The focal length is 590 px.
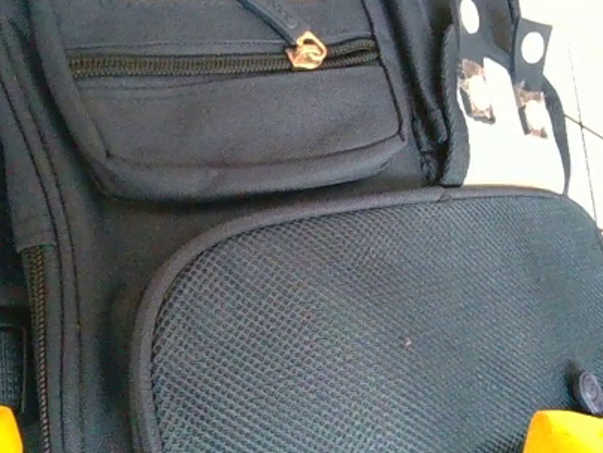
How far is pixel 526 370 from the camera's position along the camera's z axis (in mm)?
226

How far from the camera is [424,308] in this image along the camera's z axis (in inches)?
7.94

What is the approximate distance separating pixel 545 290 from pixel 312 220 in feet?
0.39

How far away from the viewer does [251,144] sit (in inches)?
7.63

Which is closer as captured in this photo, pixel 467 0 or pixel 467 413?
pixel 467 413

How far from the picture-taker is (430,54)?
249 millimetres

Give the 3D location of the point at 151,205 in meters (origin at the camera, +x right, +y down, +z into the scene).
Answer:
(-0.044, -0.006, 0.171)

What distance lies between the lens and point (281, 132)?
20.3 centimetres

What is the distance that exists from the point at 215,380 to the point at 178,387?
0.01m

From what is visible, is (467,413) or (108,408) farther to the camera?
(467,413)

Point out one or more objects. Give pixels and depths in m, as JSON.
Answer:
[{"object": "zipped pocket", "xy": [224, 114], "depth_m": 0.192}]

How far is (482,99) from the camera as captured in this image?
0.26 metres

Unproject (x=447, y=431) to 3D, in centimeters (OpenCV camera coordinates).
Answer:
(4.7, 6.6, 19.4)

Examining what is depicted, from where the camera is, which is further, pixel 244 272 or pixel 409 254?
pixel 409 254

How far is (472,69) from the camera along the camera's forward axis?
25.7 cm

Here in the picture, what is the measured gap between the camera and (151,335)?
0.15 m

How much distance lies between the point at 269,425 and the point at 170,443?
1.13 inches

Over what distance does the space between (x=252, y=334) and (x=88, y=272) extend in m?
0.05
